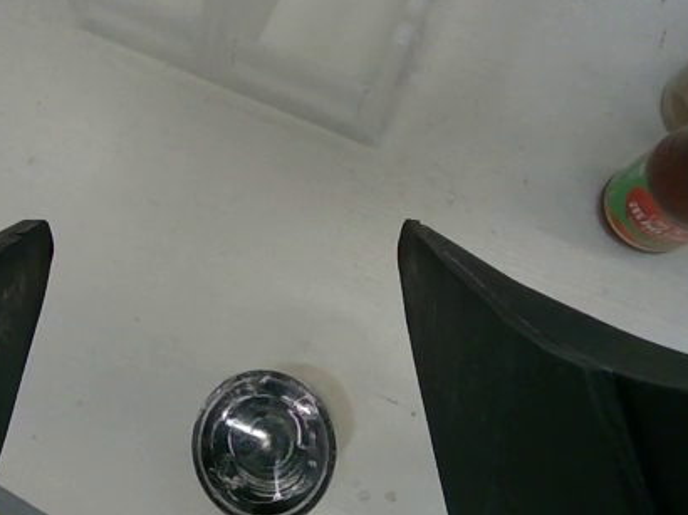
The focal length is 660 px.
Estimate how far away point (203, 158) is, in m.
0.459
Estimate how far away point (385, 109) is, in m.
0.402
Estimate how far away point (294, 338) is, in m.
0.415
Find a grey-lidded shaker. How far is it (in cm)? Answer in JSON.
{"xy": [265, 445], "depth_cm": 27.4}
